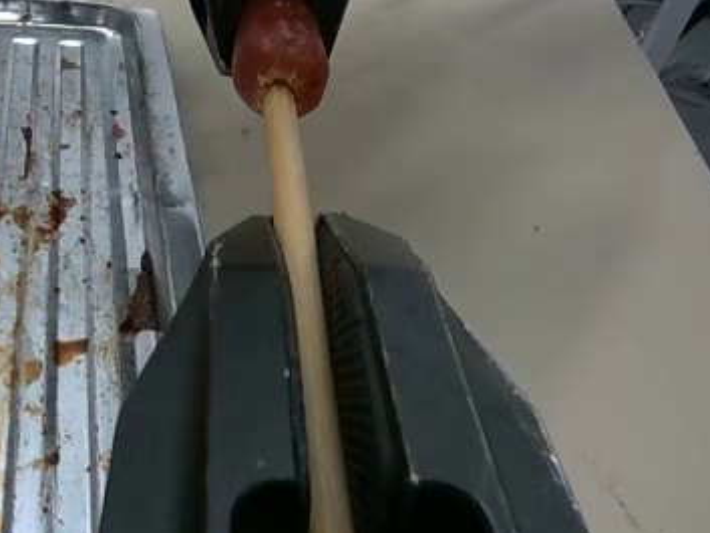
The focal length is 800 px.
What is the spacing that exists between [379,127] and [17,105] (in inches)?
3.84

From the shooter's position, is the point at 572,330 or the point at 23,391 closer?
the point at 23,391

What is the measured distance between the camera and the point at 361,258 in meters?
0.08

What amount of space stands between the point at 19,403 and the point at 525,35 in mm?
223

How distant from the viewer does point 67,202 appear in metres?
0.17

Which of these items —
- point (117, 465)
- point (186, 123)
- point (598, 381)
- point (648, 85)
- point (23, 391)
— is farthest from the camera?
point (648, 85)

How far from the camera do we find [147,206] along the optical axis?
173 mm

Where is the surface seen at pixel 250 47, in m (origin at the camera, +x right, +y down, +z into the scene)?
(-0.018, -0.038, 0.136)

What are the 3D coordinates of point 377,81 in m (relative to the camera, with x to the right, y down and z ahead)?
(0.007, -0.056, 0.242)

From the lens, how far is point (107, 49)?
21.9cm

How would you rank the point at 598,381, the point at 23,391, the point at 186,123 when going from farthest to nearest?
the point at 186,123
the point at 598,381
the point at 23,391

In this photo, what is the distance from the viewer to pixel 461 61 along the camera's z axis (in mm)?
263

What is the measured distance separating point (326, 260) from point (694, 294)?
0.442 feet

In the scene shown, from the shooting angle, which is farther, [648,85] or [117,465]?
[648,85]

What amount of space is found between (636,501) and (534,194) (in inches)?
3.44

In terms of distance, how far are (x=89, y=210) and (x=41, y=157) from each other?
0.076 feet

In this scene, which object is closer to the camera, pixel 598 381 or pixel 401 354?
pixel 401 354

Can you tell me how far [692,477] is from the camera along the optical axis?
159mm

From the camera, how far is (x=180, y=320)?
78 millimetres

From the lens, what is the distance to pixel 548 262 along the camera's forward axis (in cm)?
19.6

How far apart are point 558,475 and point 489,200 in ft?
0.48

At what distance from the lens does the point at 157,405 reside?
6.8 cm

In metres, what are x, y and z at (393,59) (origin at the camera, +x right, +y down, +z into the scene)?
(0.012, -0.067, 0.255)
